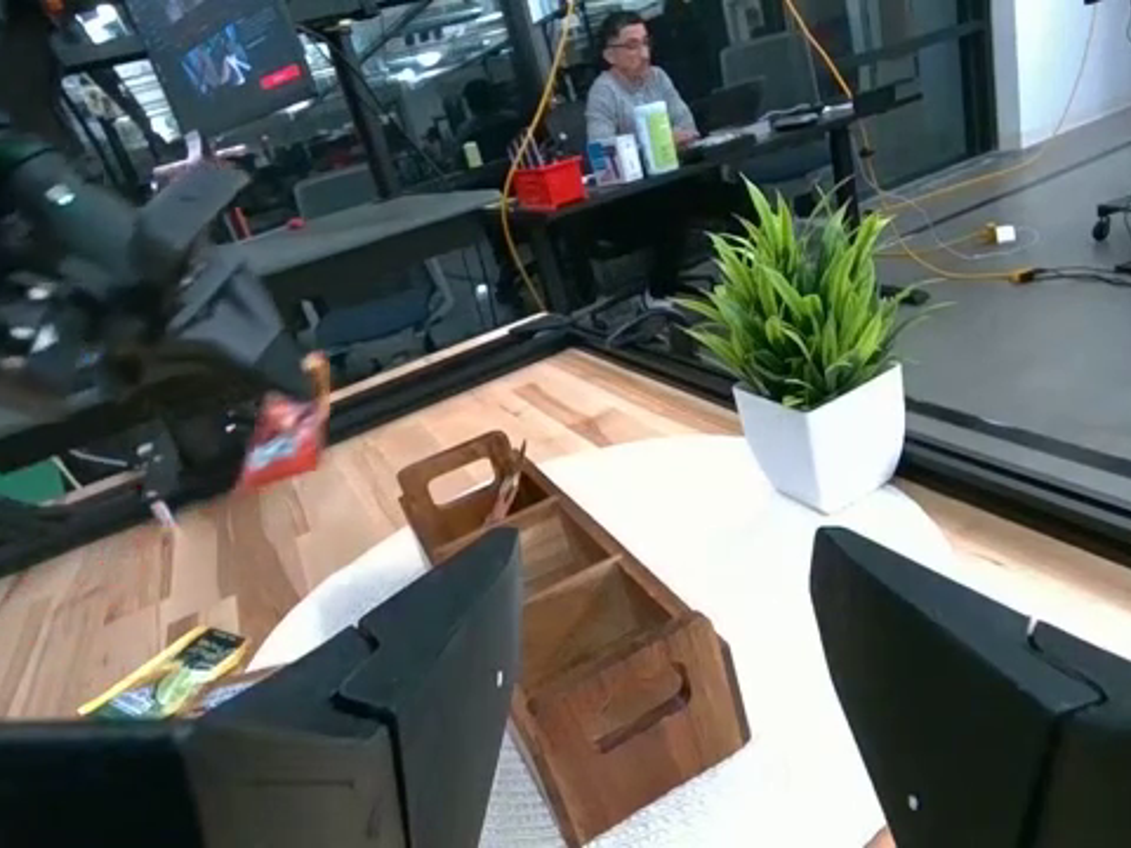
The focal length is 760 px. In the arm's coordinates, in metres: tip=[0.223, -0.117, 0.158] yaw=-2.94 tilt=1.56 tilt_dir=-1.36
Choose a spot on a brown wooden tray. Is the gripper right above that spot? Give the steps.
Brown wooden tray: at (627, 710)
Spot straight below the gripper: below the picture
Error right in the picture ≈ -0.038 m
Error up in the picture ≈ 0.115 m
Picture right, in the arm's axes = (cos(yaw), sin(yaw)) = (cos(-2.94), sin(-2.94)) = (-0.980, -0.200)
Picture up, in the arm's axes = (-sin(yaw), cos(yaw)) = (0.200, -0.980)
Move = error right · picture right + error up · picture up = -0.038 · (-0.980, -0.200) + 0.115 · (0.200, -0.980) = (0.060, -0.105) m
New position = tip + move = (0.223, -0.117) + (0.060, -0.105) = (0.283, -0.222) m
Length of the move = √(0.060² + (-0.105)²) = 0.121 m
Lined up (within 0.02 m)? 0.121 ≥ 0.02, so no
